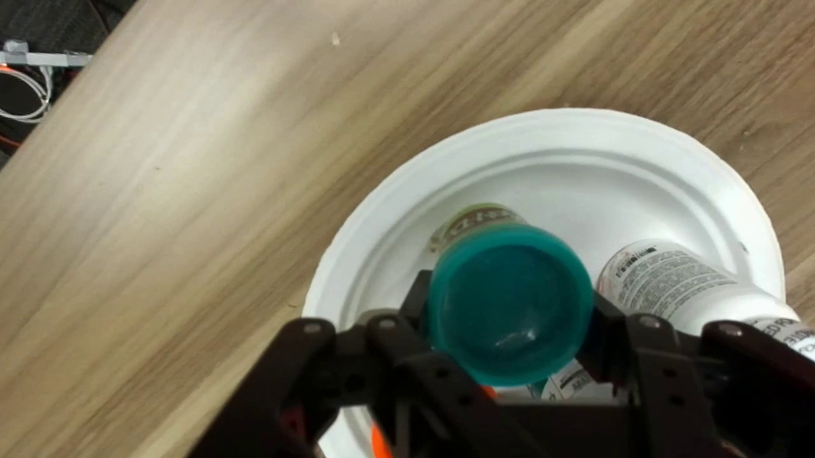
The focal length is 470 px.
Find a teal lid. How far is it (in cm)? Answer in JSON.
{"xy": [510, 294], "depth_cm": 15.4}
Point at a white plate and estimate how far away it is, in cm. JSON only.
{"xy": [607, 177], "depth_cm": 19.9}
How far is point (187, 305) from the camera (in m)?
0.209
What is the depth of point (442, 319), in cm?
15.0
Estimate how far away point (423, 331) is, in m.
0.140
